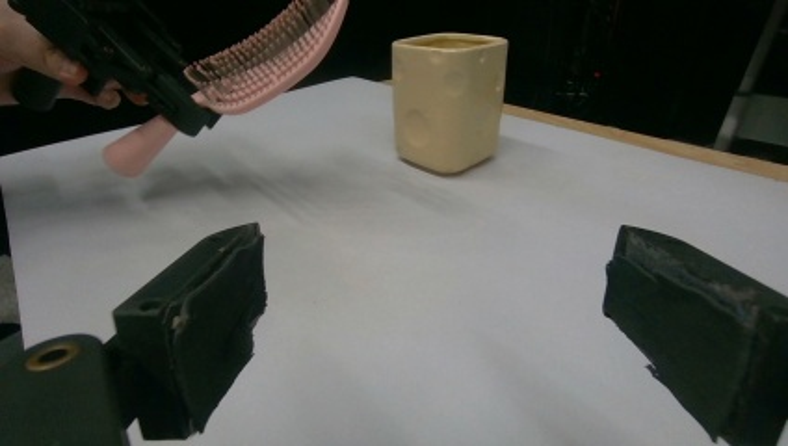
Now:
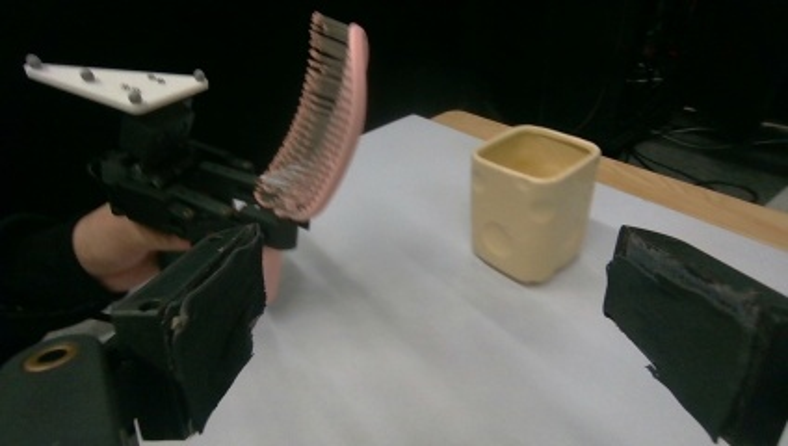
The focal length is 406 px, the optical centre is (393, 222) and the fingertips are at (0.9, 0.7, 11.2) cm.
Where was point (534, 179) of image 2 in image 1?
[445, 50]
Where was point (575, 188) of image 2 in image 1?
[484, 66]
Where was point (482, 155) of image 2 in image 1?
[400, 43]
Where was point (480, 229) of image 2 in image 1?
[401, 123]
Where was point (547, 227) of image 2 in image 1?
[460, 102]
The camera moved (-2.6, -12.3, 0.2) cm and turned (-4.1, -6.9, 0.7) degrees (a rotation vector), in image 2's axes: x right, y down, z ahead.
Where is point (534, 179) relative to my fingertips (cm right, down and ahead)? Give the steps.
Match in image 1: (445, 50)
Lens distortion: small
Corrected for the turn = (445, 50) rotated by (4.1, 6.9, -0.7) degrees = (496, 9)
Shift in y = 9 - 179 = -170 px
Pixels from centre = 9 - 222 = -213 px
Depth = (focal length · move down - pixels from centre · move ahead) / shift = (406 · (-12.3) - (-213) · 0.2) / (-170) = (-4993.8 - (-42.6)) / (-170) = -4951.2 / (-170) = 29.1 cm
Right of the camera = (x - centre x) · depth / focal length = (534 - 393) · 29.1 / 406 = 10.1 cm
Down from the camera = (y - centre y) · depth / focal length = (179 - 222) · 29.1 / 406 = -3.1 cm
Offset = (right, down, depth) - fingertips = (10.1, -3.1, 29.1) - (0.9, 0.7, 11.2) = (9.2, -3.8, 17.9) cm
Is that point where the fingertips would close? no
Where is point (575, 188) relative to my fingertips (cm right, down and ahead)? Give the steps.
Match in image 1: (484, 66)
Lens distortion: small
Corrected for the turn = (484, 66) rotated by (4.1, 6.9, -0.7) degrees = (539, 24)
Shift in y = 24 - 188 = -164 px
Pixels from centre = 24 - 222 = -198 px
Depth = (focal length · move down - pixels from centre · move ahead) / shift = (406 · (-12.3) - (-198) · 0.2) / (-164) = (-4993.8 - (-39.6)) / (-164) = -4954.2 / (-164) = 30.2 cm
Right of the camera = (x - centre x) · depth / focal length = (575 - 393) · 30.2 / 406 = 13.5 cm
Down from the camera = (y - centre y) · depth / focal length = (188 - 222) · 30.2 / 406 = -2.5 cm
Offset = (right, down, depth) - fingertips = (13.5, -2.5, 30.2) - (0.9, 0.7, 11.2) = (12.6, -3.2, 19.0) cm
Is that point where the fingertips would close? no
